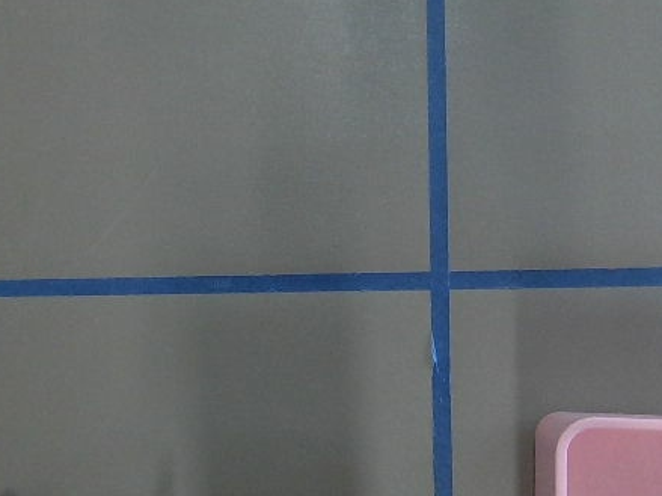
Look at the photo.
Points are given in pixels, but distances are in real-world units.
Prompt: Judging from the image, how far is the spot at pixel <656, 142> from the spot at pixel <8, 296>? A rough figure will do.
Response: 37 centimeters

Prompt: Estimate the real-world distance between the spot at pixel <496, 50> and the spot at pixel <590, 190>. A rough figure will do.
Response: 9 centimeters

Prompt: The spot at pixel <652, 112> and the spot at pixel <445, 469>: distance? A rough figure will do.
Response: 22 centimeters

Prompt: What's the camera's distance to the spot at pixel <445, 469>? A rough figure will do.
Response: 37 centimeters

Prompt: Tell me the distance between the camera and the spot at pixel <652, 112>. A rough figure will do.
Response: 38 centimeters

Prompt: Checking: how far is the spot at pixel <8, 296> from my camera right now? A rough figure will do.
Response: 41 centimeters

